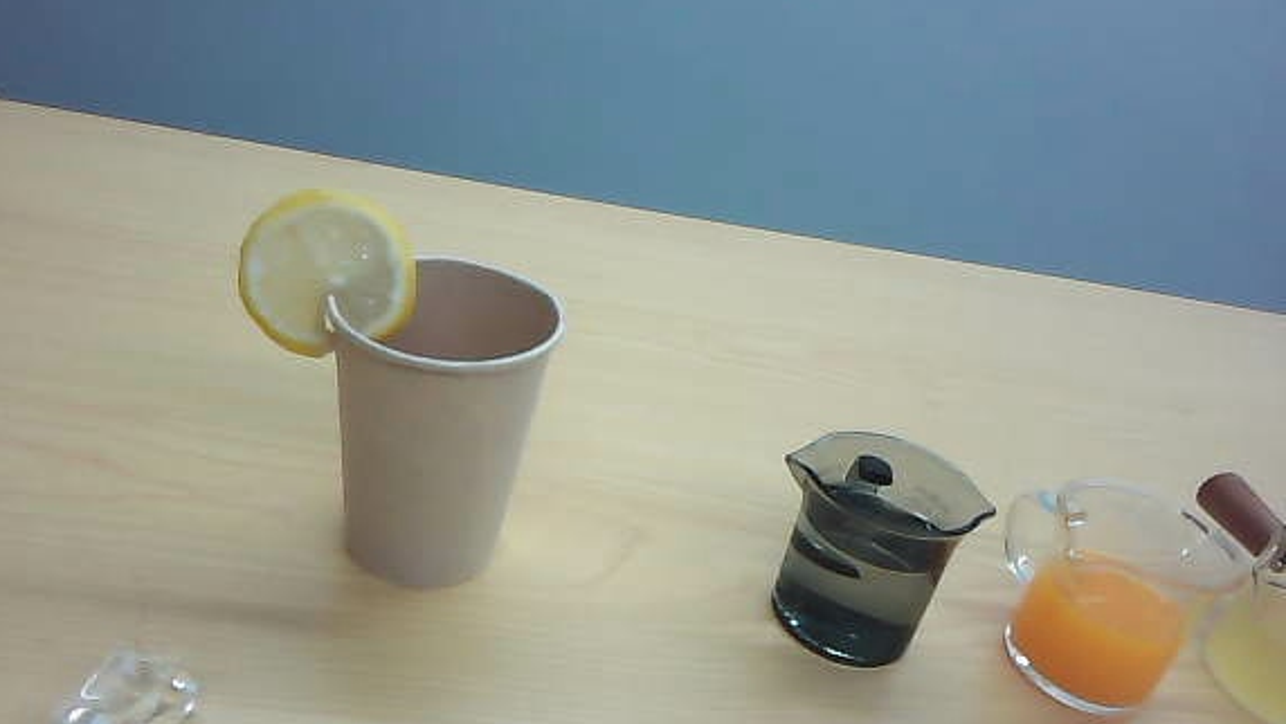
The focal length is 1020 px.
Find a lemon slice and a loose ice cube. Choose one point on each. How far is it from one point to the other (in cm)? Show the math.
Lemon slice: at (324, 268), depth: about 30.4 cm
Loose ice cube: at (124, 704), depth: about 28.0 cm
Offset in the image plane: about 13.2 cm
Depth offset = 30.4 - 28.0 = 2.4 cm
Total distance = sqrt(offset in the image plane^2 + depth offset^2) = sqrt(13.2^2 + 2.4^2) = 13.4 cm
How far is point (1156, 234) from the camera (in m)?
0.727
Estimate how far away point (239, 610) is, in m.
0.318
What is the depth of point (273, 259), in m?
0.303
